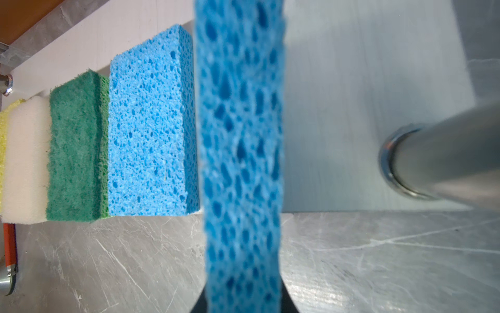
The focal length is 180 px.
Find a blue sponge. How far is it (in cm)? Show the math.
Position in the image: (153, 168)
Opposite edges: (147, 40), (154, 215)
Apparent span = √((154 - 147)² + (215 - 40)²) = 175 px
Real span ≈ 12.8 cm
Depth = focal length × real span / apparent span = 180 × 12.8 / 175 = 13.2 cm
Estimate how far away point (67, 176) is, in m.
0.160
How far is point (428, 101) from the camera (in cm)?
8.0
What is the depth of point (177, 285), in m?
0.204
